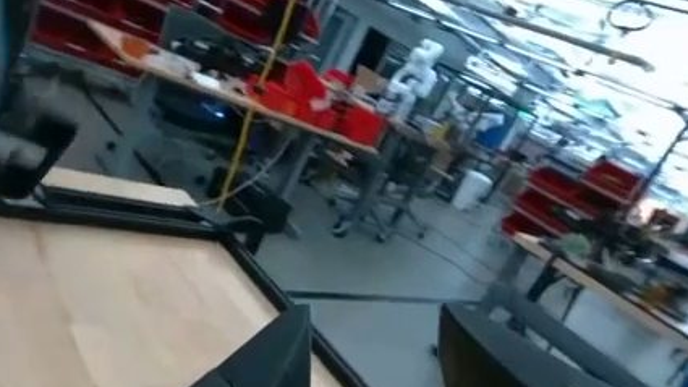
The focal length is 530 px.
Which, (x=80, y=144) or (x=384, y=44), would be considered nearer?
(x=80, y=144)

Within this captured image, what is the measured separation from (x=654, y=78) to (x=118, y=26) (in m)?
4.65

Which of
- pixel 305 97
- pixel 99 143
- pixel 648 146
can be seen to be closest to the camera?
pixel 305 97

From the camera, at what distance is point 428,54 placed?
364.4 centimetres

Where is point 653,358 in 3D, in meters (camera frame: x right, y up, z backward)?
(1.793, -0.961, -3.025)

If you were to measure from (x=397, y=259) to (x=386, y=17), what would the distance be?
281.5 centimetres

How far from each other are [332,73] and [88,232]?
150.19 inches

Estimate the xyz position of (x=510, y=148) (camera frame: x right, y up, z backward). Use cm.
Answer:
(165.0, 44.0, -532.2)

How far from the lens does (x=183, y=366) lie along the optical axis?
0.53 meters

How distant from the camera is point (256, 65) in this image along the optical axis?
127.91 inches

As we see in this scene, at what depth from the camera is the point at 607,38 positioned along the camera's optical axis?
4.99m

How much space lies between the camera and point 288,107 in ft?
10.22

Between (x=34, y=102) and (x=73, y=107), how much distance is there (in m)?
4.16

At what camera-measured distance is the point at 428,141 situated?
3941mm

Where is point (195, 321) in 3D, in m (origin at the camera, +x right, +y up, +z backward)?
(-0.182, -0.156, -0.620)

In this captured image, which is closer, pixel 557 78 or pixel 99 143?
pixel 99 143

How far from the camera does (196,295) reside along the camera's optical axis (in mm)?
676

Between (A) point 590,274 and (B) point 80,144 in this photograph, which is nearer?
(A) point 590,274

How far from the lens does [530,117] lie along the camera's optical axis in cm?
531.2

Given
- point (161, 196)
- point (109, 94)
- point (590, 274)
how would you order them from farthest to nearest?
point (109, 94), point (590, 274), point (161, 196)

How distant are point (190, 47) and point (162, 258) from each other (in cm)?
233.1

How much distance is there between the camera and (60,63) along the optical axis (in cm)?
422.8

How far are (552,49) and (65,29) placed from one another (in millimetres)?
4363
